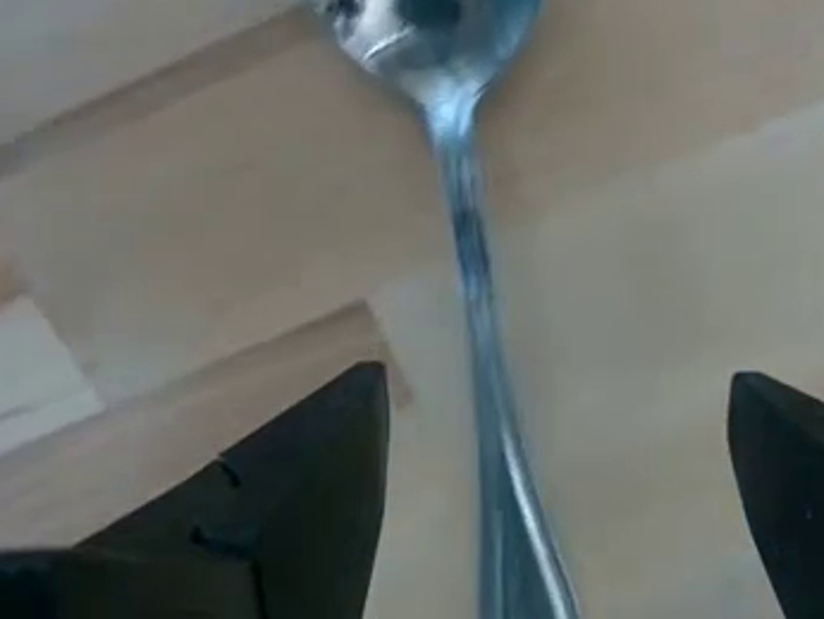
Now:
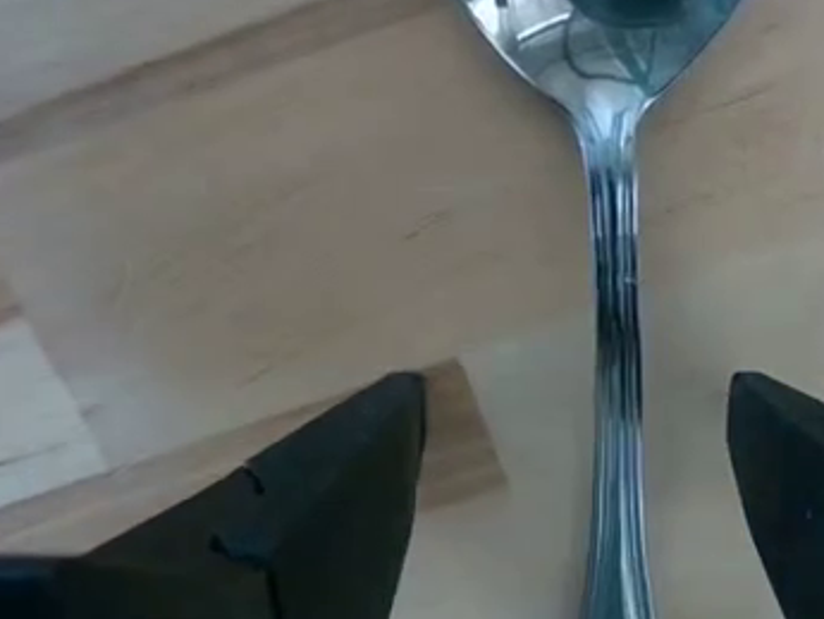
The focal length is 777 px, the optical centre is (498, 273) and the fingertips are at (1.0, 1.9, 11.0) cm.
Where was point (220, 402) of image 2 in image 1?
[188, 347]
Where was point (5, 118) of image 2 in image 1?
[6, 143]
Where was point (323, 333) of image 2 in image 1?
[258, 286]
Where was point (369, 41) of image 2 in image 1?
[266, 66]
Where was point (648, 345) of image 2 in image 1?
[501, 286]
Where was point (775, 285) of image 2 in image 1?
[599, 223]
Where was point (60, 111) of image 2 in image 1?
[47, 134]
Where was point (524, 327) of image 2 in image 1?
[410, 267]
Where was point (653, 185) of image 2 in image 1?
[493, 155]
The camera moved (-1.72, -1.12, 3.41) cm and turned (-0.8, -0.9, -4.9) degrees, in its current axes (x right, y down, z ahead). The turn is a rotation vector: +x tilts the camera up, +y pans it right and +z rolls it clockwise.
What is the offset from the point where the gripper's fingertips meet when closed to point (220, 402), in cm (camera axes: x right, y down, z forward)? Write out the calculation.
Match in image 1: (188, 347)
Lens distortion: small
With the camera's turn undone = (188, 347) rotated by (0.8, 0.9, 4.9) degrees = (198, 310)
Disparity in y = 310 - 402 = -92 px
Pixels from centre = 310 - 273 = 37 px
Depth = (focal length * move down - pixels from centre * move ahead) / disparity = (777 * (-1.12) - 37 * 3.41) / (-92) = (-870.24 - 126.17) / (-92) = -996.41 / (-92) = 10.8 cm
Right of the camera = (x - centre x) * depth / focal length = (220 - 498) * 10.8 / 777 = -3.9 cm
Down from the camera = (y - centre y) * depth / focal length = (402 - 273) * 10.8 / 777 = 1.8 cm
From the fingertips = (right, down, depth) - fingertips = (-3.9, 1.8, 10.8) - (1.0, 1.9, 11.0) = (-4.9, -0.1, -0.2) cm
If I closed now, would that point be between the fingertips? maybe
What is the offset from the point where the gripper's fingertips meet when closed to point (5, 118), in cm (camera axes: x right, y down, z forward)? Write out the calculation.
Match in image 1: (6, 143)
Lens distortion: small, but there's too little parallax to triangulate reliably
Depth ≈ 9.6 cm
Right of the camera = (x - centre x) * depth / focal length = (5 - 498) * 9.6 / 777 = -6.1 cm
Down from the camera = (y - centre y) * depth / focal length = (118 - 273) * 9.6 / 777 = -1.9 cm
From the fingertips = (right, down, depth) - fingertips = (-6.1, -1.9, 9.6) - (1.0, 1.9, 11.0) = (-7.1, -3.8, -1.4) cm
If I closed now, would that point be between the fingertips? no
